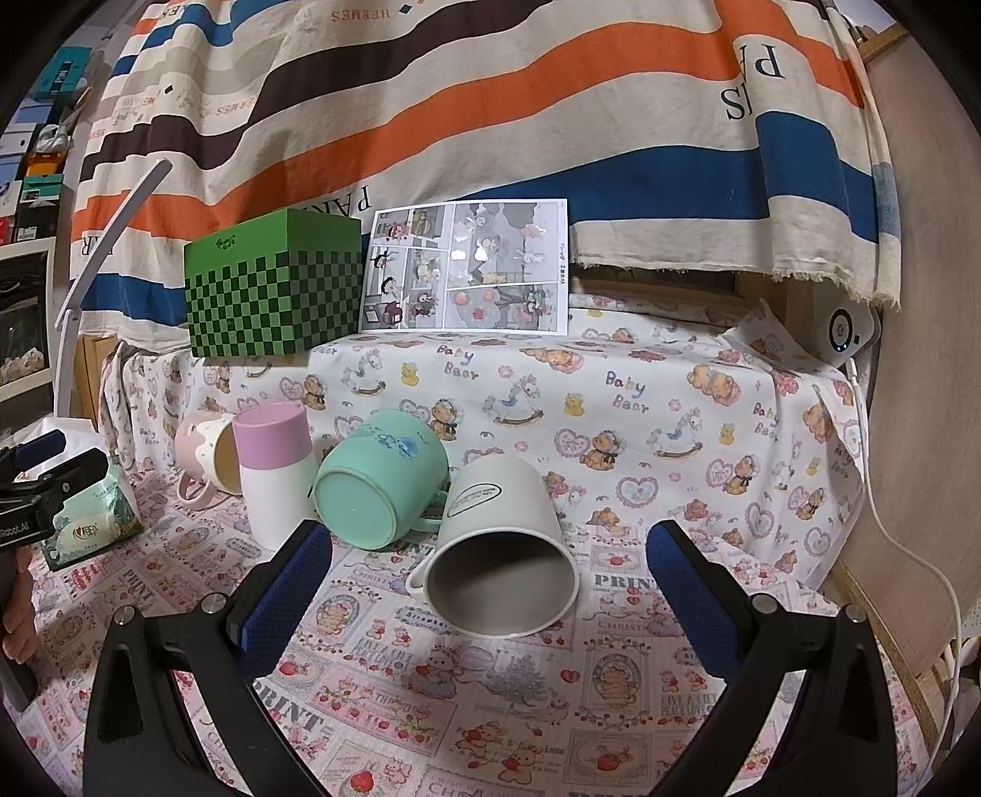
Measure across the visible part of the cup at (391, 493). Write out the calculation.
Actual size ≈ 9.5 cm
Opposite edges: (344, 439), (424, 530)
Apparent size = sqrt((424 - 344)^2 + (530 - 439)^2) = 121 px
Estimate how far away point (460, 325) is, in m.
0.381
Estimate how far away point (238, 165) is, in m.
0.300
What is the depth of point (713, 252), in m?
0.254
